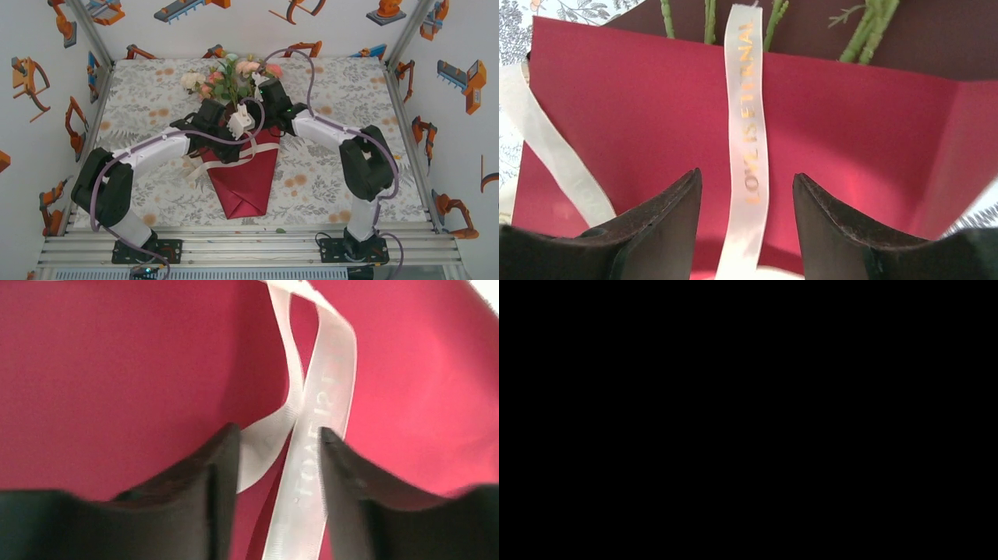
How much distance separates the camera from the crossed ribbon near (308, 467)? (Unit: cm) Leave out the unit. 17.2
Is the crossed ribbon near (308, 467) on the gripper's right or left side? right
